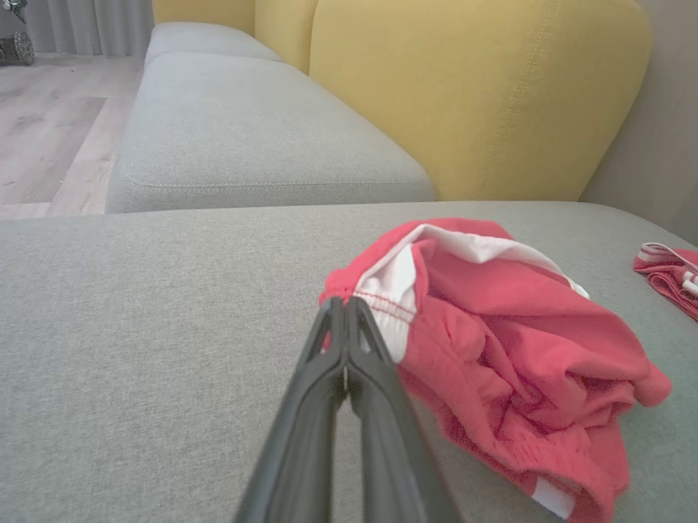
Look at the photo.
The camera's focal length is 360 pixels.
**So is the spot at column 345, row 96 further from the camera than 80 inches, would you say?**
No

**So is the spot at column 75, row 306 further from the camera than 20 inches, would you say?**
No

**So is the spot at column 153, row 423 further from the camera than 10 inches, would you say?**
No

**So is the spot at column 659, row 169 further from the camera than 50 inches, would you say?**
No

**So is the spot at column 295, row 199 further from the camera than 50 inches, would you say?**
No

**So is the spot at column 197, row 57 further from the camera than 20 inches, would you say?**
Yes

**Find the distance between the spot at column 154, row 124 and the camera. (in inches) Round it. Answer in a sentence.**
It's roughly 25 inches from the lens.

